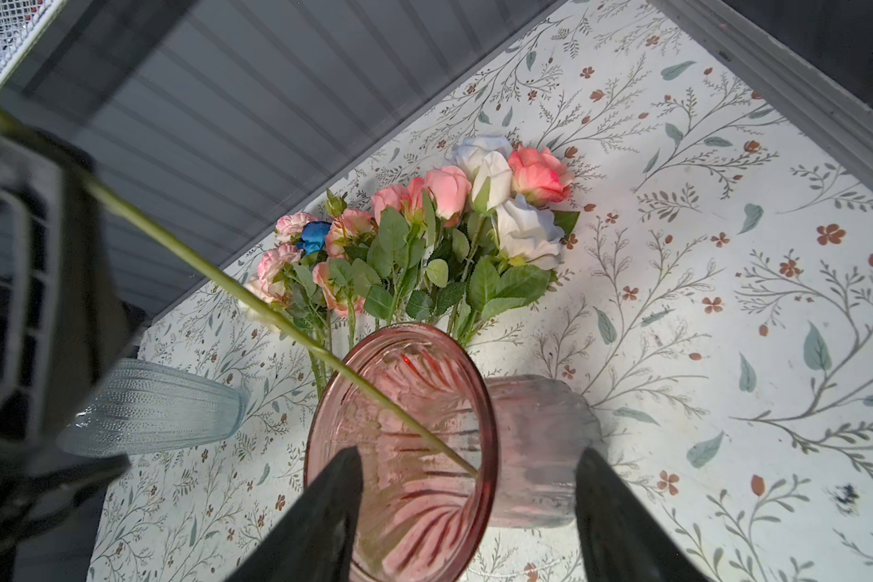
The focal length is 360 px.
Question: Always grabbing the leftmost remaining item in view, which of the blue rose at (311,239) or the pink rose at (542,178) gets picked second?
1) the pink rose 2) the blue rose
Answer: 1

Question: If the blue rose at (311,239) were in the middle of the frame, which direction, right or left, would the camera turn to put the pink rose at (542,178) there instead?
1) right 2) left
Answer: 1

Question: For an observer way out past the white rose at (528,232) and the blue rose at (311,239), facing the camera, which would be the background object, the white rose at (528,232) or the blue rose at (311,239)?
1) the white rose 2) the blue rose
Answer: 1

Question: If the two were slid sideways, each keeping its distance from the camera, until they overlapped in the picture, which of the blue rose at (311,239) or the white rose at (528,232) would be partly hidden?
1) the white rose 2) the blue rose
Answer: 2

